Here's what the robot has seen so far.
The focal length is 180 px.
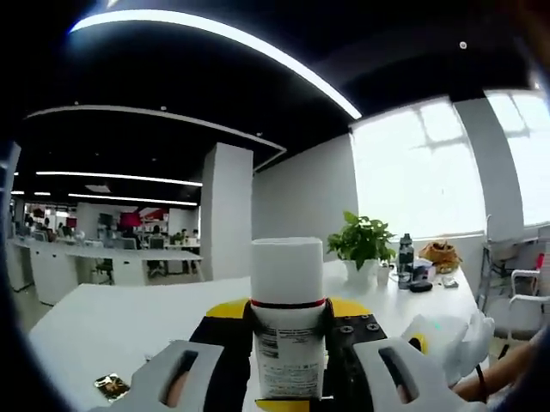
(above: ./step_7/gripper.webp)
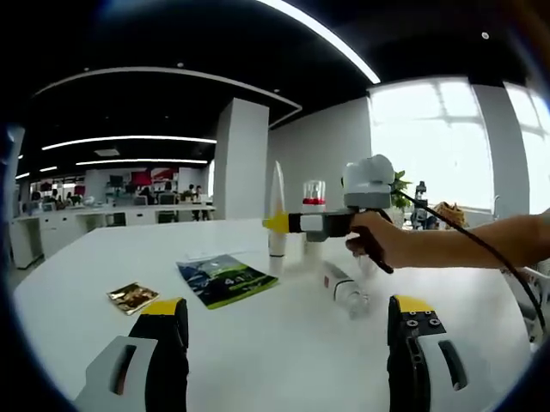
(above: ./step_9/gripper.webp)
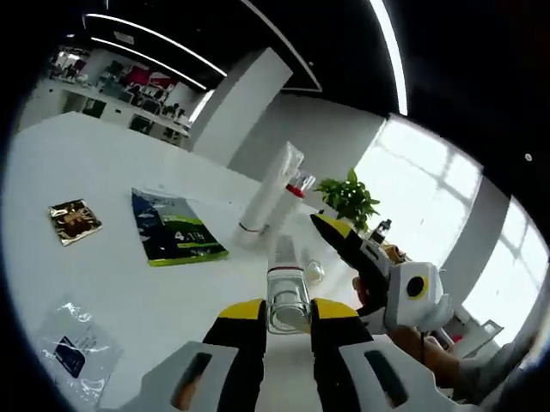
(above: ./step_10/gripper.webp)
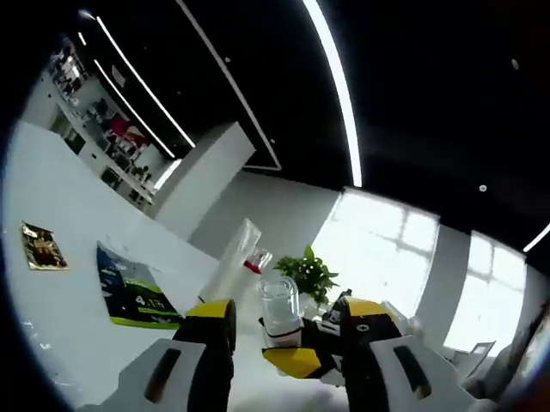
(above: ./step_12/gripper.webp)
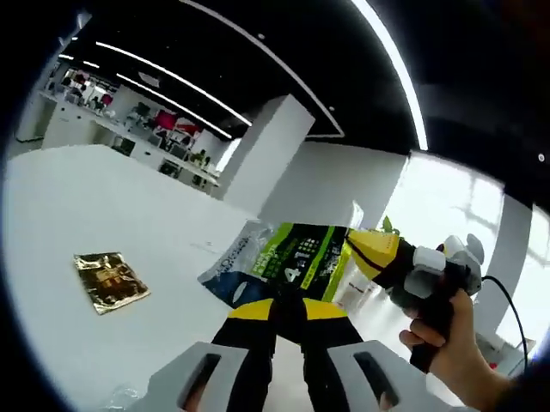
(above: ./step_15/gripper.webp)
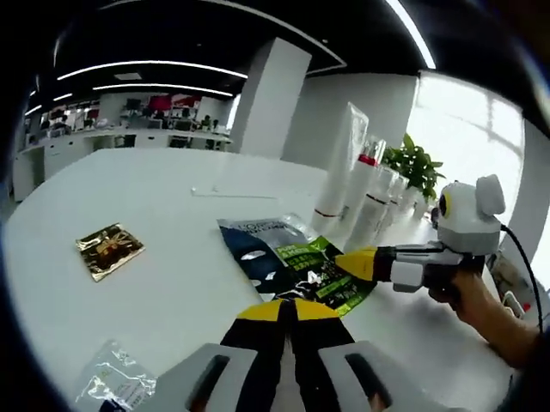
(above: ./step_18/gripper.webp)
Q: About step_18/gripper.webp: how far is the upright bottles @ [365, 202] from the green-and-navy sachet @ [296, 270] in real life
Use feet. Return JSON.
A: {"value_ft": 0.4}
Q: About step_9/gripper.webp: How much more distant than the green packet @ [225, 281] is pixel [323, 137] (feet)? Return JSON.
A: {"value_ft": 8.6}
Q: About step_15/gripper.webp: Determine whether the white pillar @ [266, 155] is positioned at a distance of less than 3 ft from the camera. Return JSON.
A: {"value": false}
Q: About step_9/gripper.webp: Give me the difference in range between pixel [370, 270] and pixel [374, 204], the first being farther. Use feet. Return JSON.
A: {"value_ft": 0.3}
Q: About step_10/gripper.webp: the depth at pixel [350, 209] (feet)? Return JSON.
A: {"value_ft": 3.0}
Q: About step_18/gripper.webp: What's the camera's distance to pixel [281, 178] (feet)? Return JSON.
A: {"value_ft": 1.8}
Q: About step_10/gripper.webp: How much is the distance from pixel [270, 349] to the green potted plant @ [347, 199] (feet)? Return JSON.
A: {"value_ft": 2.8}
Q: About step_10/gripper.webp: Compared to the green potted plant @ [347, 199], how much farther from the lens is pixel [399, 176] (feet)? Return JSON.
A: {"value_ft": 3.6}
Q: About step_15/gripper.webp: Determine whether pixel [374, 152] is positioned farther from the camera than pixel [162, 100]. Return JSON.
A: {"value": false}
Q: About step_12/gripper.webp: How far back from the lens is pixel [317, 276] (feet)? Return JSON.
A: {"value_ft": 3.0}
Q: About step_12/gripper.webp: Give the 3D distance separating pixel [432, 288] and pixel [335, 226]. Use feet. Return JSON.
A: {"value_ft": 5.6}
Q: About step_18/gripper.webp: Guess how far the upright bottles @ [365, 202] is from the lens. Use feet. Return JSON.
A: {"value_ft": 0.6}
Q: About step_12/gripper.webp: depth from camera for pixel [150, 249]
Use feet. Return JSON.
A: {"value_ft": 1.2}
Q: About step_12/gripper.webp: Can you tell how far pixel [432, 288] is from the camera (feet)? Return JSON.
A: {"value_ft": 5.4}
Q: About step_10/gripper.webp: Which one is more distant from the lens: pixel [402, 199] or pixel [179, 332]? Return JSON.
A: {"value": "pixel [402, 199]"}
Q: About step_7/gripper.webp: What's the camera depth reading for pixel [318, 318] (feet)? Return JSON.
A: {"value_ft": 0.3}
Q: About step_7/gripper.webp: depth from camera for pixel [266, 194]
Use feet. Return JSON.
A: {"value_ft": 12.7}
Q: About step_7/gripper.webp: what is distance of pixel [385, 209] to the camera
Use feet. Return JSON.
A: {"value_ft": 6.7}
